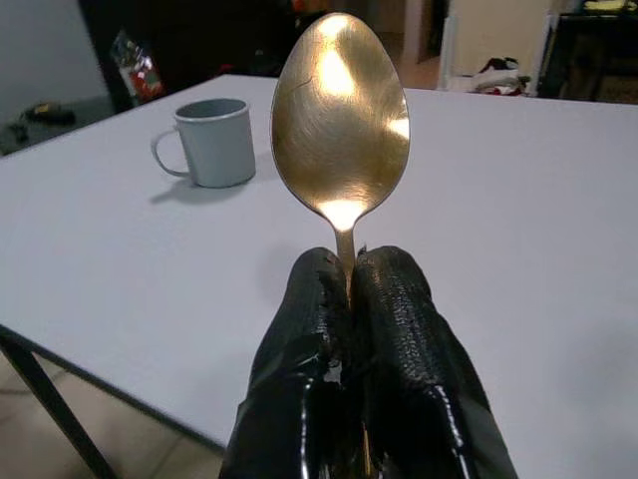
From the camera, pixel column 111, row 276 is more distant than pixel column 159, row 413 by 4.2 in.
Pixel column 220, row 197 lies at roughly 16.9 in from the camera.
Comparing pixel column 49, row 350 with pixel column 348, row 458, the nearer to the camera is pixel column 348, row 458.
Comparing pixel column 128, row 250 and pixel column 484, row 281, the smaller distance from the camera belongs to pixel column 484, row 281.
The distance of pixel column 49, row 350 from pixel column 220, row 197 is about 8.3 in.
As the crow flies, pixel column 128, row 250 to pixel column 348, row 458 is 13.7 in.
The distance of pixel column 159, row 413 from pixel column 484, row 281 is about 9.2 in.
